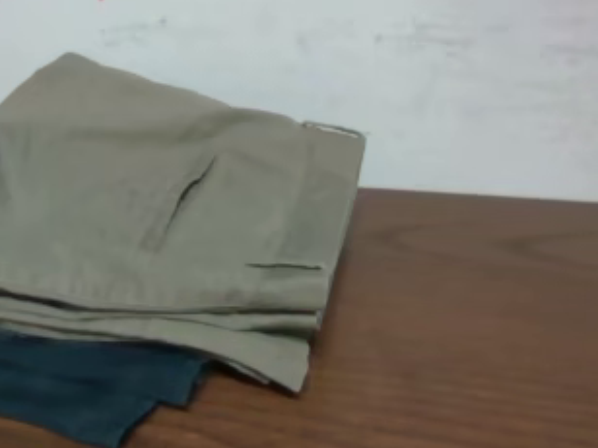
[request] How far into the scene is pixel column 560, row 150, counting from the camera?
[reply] 581 millimeters.
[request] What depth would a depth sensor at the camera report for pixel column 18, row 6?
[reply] 537 millimeters.
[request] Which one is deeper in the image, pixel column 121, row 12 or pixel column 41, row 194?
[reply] Pixel column 121, row 12.
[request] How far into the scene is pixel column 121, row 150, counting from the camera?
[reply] 447 millimeters.
